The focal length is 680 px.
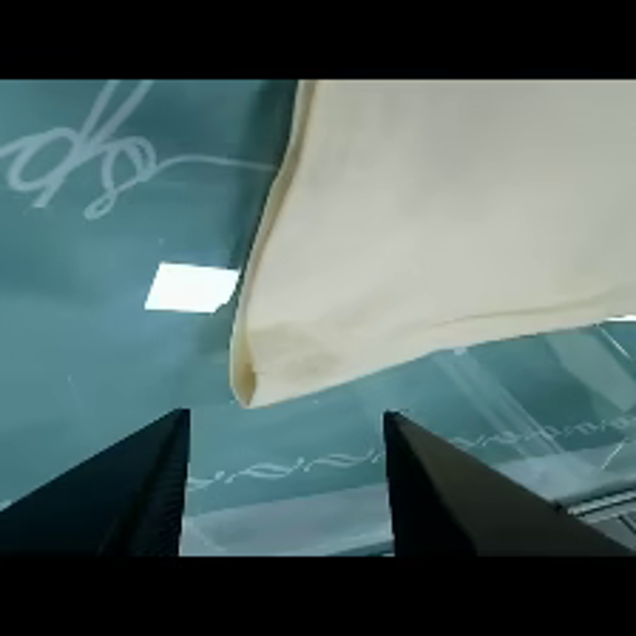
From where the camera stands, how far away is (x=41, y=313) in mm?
165

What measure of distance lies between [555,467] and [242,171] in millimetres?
295

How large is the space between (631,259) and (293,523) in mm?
176

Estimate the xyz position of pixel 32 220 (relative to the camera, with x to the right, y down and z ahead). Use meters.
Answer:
(-0.058, -0.024, 0.149)

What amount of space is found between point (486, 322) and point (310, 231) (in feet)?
0.33

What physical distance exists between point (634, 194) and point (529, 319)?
59 mm

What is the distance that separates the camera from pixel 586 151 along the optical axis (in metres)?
0.22

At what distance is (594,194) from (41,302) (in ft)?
0.61

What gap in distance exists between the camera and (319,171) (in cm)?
17.4

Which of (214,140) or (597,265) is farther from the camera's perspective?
(597,265)

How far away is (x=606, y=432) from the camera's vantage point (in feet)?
1.28

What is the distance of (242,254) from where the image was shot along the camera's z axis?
0.18 meters

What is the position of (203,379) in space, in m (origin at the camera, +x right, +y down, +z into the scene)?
(-0.028, 0.015, 0.205)

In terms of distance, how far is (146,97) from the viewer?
144 millimetres

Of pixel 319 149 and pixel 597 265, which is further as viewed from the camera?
pixel 597 265

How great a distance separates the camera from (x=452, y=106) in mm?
181

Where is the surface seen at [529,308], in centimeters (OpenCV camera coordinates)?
(9.1, -0.8, 26.6)

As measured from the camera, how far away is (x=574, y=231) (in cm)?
24.6

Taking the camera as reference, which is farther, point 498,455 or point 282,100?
point 498,455

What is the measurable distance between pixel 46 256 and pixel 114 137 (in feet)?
0.11

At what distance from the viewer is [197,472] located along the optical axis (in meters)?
0.23
